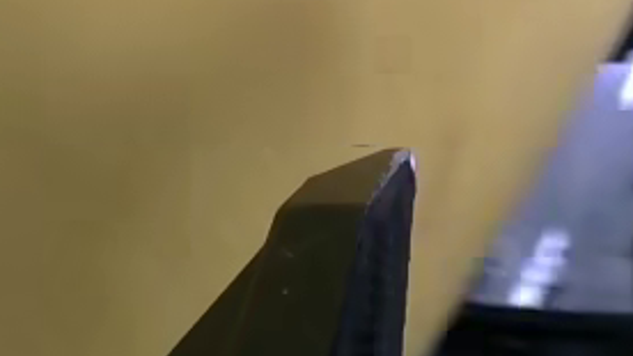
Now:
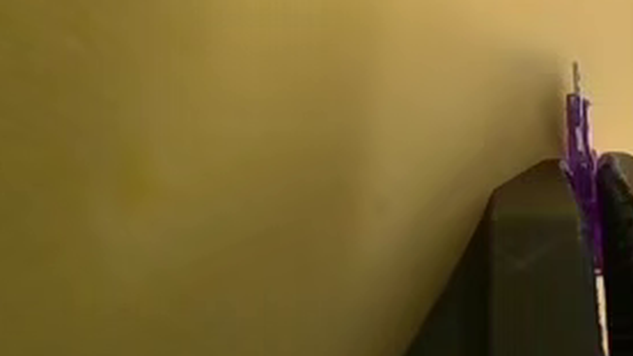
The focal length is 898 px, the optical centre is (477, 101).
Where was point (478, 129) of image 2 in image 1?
out of view
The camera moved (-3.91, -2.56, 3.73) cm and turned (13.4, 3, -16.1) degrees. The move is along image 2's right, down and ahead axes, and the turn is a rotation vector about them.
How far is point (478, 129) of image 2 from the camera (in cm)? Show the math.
In image 1: out of view, so can't triangulate
Estimated depth: about 9.2 cm
